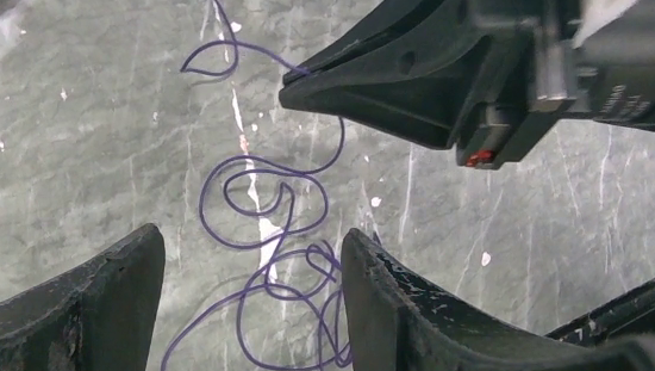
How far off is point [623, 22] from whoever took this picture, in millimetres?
159 millimetres
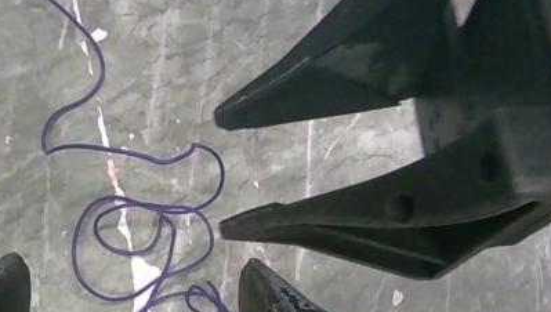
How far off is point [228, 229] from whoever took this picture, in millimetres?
222 millimetres
